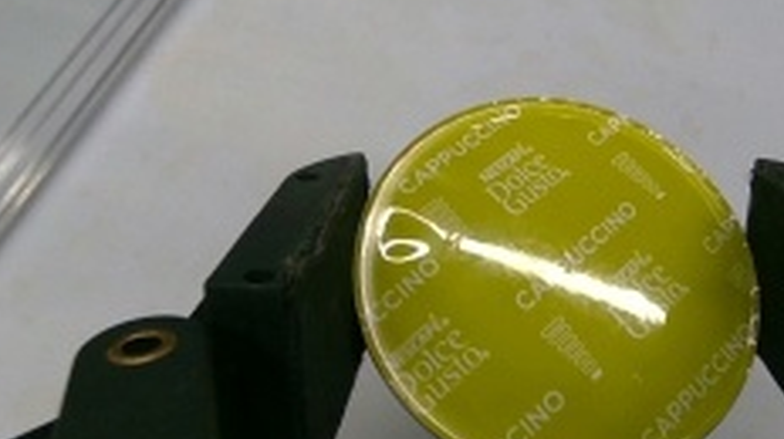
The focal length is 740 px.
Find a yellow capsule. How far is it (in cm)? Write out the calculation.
Location: (555, 288)
Opposite edges: (359, 290), (755, 290)
Apparent size = 755 − 359 = 396 px
Real size ≈ 4.7 cm
Depth = focal length × real size / apparent size = 740 × 4.7 / 396 = 8.8 cm
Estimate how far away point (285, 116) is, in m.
0.184
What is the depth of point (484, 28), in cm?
20.9
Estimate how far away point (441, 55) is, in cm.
20.1
